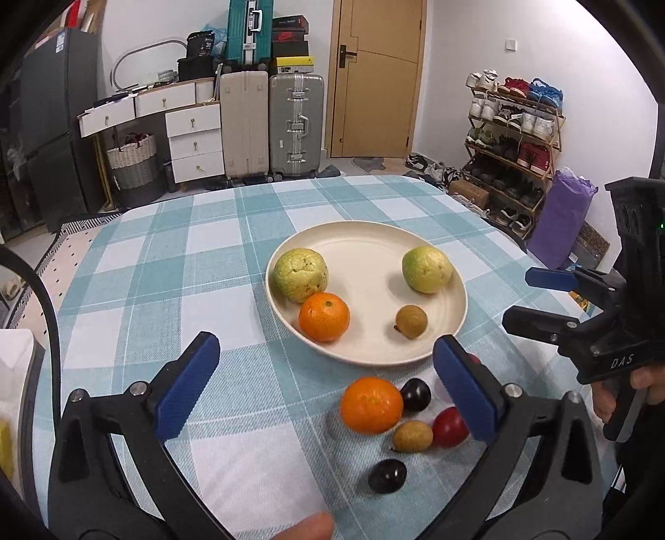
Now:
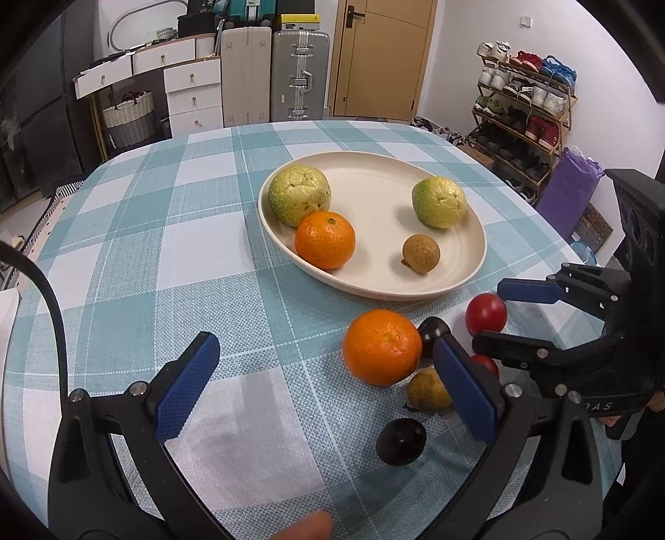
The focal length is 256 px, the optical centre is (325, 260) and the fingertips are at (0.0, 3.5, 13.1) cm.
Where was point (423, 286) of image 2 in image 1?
[409, 353]
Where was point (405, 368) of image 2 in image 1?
[388, 422]
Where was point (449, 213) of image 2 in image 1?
[434, 282]
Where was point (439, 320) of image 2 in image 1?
[419, 380]
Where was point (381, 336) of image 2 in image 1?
[369, 400]
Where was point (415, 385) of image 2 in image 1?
[398, 434]
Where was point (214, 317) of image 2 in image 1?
[234, 383]
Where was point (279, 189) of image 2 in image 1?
[283, 273]
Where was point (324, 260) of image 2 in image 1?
[323, 336]
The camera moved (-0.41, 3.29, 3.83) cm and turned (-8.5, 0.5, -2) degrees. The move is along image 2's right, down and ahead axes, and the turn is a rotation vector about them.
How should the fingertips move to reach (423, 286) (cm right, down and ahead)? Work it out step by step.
In image 1: (409, 353)
Lens distortion: too large to triangulate
Depth by eye: about 20.0 cm
Right of the camera: about 8.1 cm
Down from the camera: about 2.2 cm
Offset = (right, down, depth) - fingertips = (8.1, 2.2, 20.0) - (0.0, 3.5, 13.1) = (8.1, -1.3, 6.9) cm
Would the fingertips close on that exact spot? no
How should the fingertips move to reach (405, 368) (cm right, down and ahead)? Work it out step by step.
In image 1: (388, 422)
Lens distortion: too large to triangulate
Depth by eye: about 12.7 cm
Right of the camera: about 4.4 cm
Down from the camera: about 6.0 cm
Offset = (right, down, depth) - fingertips = (4.4, 6.0, 12.7) - (0.0, 3.5, 13.1) = (4.4, 2.5, -0.4) cm
Would the fingertips close on that exact spot? no
